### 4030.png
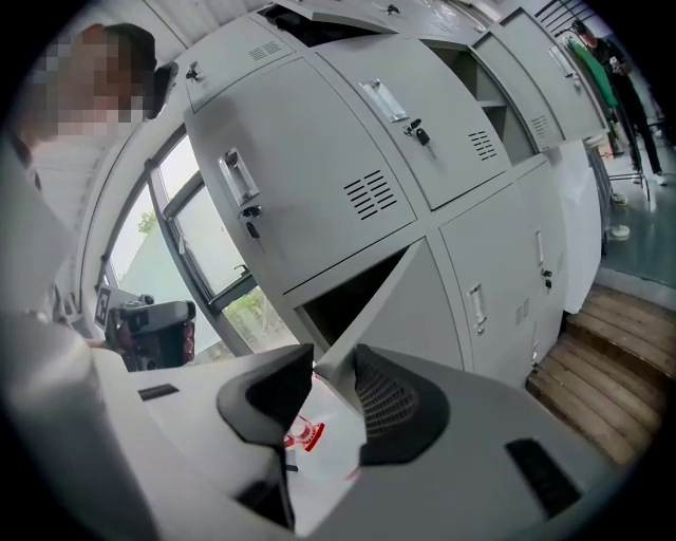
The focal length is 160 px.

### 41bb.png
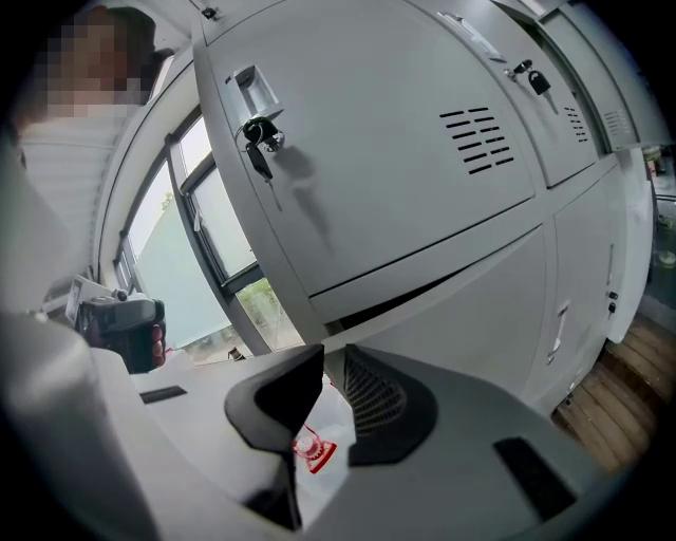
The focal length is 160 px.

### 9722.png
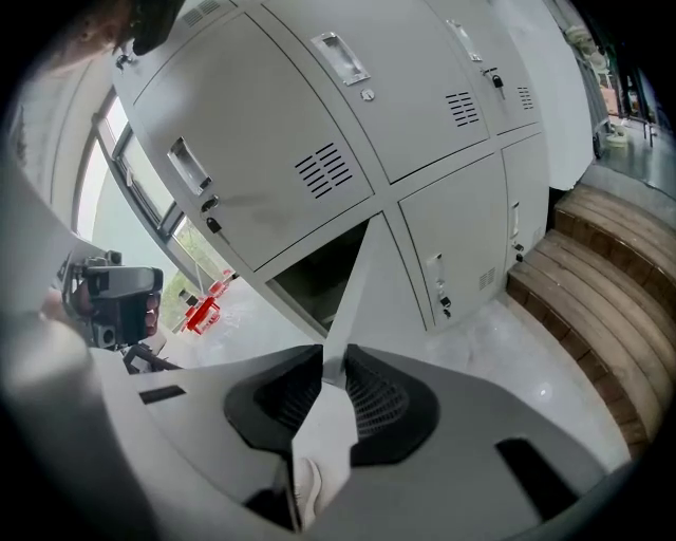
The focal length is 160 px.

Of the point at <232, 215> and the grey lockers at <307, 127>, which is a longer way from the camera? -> The point at <232, 215>.
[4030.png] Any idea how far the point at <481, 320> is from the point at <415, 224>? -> 29.1 cm.
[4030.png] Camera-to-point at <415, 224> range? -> 24.9 cm.
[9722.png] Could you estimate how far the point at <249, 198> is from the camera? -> 22.3 cm.
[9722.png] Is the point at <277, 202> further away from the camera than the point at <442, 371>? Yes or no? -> Yes.
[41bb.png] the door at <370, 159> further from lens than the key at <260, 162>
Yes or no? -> Yes.
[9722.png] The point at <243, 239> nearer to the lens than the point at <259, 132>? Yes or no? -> No.
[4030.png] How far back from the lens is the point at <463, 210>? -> 24.5 cm.
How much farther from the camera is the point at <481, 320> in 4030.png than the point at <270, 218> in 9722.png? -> 4.5 cm.
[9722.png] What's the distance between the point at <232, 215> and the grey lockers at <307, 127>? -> 18.1 cm.
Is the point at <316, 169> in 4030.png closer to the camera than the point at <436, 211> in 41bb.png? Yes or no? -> No.
